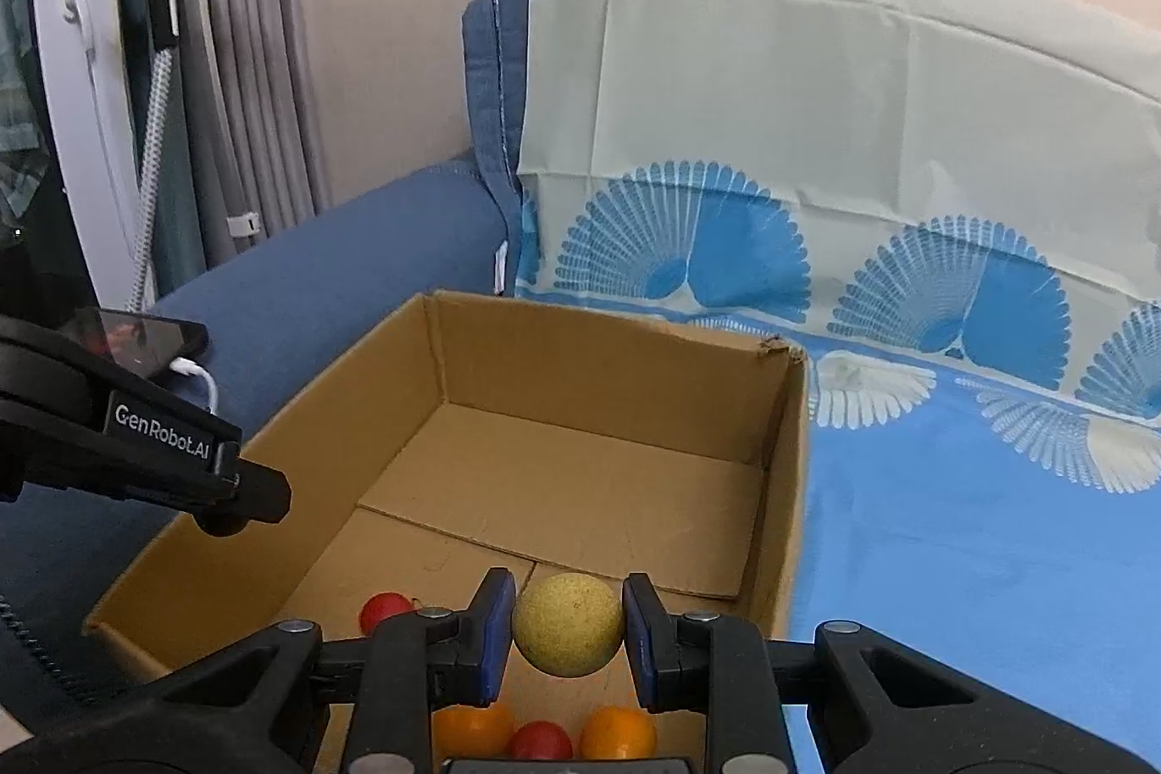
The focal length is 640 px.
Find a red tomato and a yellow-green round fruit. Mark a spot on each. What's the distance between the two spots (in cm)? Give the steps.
Red tomato: pixel (540, 739), depth ≈ 26.4 cm
Yellow-green round fruit: pixel (568, 617), depth ≈ 12.6 cm
Difference in the image plane ≈ 10.0 cm
Depth difference = 26.4 - 12.6 = 13.8 cm
Total distance = sqrt(difference in the image plane^2 + depth difference^2) = sqrt(10.0^2 + 13.8^2) = 17.0 cm
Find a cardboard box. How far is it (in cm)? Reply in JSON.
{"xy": [483, 433], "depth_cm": 48.5}
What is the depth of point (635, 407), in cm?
45.7
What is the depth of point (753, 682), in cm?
7.6
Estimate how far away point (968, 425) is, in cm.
50.1
